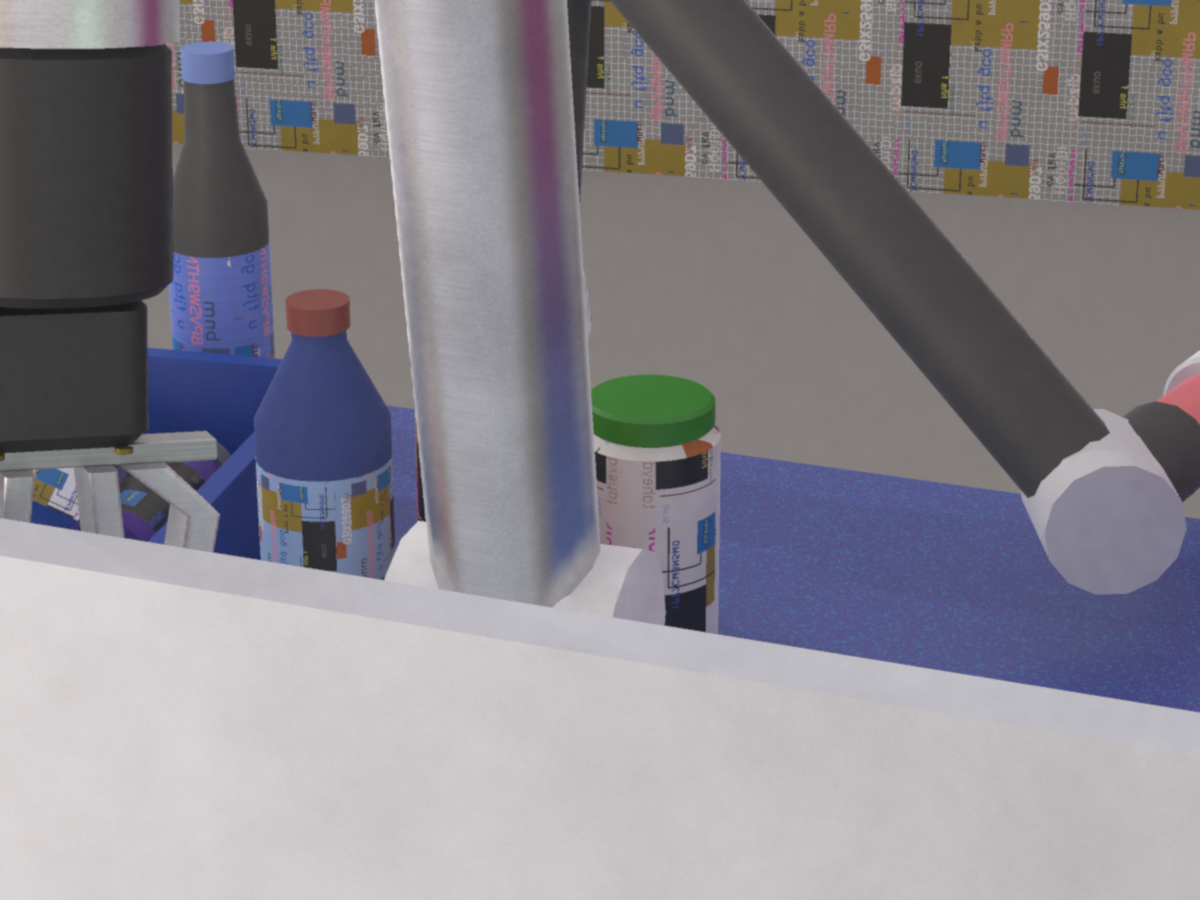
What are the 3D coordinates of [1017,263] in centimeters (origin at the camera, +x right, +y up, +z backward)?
(65.2, 29.1, -445.5)

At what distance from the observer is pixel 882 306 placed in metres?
1.425

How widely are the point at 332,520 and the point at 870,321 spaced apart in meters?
2.924

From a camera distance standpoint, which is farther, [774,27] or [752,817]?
[774,27]

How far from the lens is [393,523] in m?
1.373

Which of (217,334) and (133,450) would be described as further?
(217,334)

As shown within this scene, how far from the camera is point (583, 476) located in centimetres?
112.1

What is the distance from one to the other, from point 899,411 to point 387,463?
2570mm

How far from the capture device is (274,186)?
4.845m

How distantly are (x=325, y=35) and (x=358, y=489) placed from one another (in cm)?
370.0

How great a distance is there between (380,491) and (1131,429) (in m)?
0.378

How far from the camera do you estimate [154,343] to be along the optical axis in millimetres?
4128

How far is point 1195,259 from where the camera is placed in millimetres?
4472

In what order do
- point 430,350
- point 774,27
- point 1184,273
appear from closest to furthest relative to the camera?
point 430,350 < point 1184,273 < point 774,27

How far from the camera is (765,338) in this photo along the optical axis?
4141 millimetres

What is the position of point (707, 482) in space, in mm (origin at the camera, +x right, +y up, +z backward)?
(52, -16, -1384)

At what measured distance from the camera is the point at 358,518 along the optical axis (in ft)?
4.413
